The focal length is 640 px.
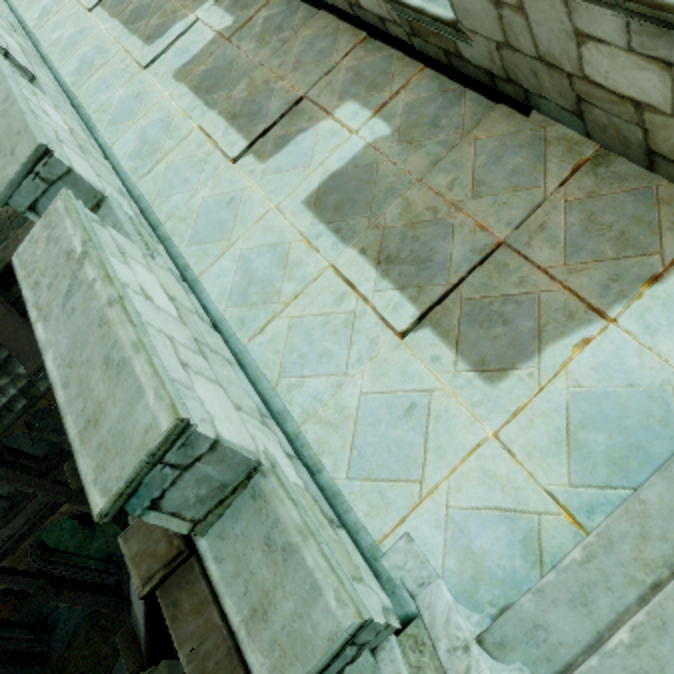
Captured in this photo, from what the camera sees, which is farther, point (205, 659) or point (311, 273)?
point (205, 659)

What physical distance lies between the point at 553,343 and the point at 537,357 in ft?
0.40

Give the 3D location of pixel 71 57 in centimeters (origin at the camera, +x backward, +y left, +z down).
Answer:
(-828, 376, -393)

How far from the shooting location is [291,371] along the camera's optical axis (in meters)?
4.54

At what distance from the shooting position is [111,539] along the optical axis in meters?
23.7

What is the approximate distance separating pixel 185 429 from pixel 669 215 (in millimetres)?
2968

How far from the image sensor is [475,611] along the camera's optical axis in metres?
3.47

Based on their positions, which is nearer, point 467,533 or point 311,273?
point 467,533

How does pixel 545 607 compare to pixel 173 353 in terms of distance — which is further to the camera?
pixel 173 353

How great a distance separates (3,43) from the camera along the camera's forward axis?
6755 millimetres

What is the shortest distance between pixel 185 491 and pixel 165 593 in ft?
21.1

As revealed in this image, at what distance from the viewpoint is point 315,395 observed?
438cm

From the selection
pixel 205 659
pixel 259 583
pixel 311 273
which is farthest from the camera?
pixel 205 659

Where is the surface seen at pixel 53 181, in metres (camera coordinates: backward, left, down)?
(-5.00, 2.34, -1.29)

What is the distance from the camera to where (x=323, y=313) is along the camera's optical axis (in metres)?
4.61

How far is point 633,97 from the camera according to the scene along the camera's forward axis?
11.2 feet

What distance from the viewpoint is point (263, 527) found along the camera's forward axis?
139 inches

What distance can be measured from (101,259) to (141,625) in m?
8.03

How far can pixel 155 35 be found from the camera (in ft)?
24.4

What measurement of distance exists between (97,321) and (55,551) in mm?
19931

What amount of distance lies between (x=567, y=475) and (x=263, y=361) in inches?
83.7

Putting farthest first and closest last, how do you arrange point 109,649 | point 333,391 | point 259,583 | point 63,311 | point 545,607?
point 109,649, point 333,391, point 63,311, point 259,583, point 545,607

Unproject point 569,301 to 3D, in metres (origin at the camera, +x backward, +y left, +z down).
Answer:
(-3.87, -1.36, -0.24)
